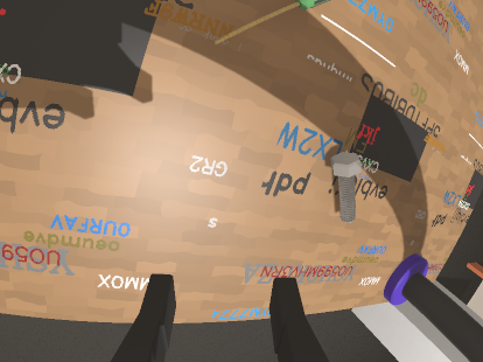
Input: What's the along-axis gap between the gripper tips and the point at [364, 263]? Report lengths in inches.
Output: ~8 inches
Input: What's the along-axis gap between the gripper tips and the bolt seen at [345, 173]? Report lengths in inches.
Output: ~6 inches
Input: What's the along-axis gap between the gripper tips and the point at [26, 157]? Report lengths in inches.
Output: ~3 inches
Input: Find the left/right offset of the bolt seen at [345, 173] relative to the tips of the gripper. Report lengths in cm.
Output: 10 centimeters to the right
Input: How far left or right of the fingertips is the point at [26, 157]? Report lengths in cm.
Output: 13 centimeters to the left
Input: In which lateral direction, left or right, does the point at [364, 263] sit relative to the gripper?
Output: right
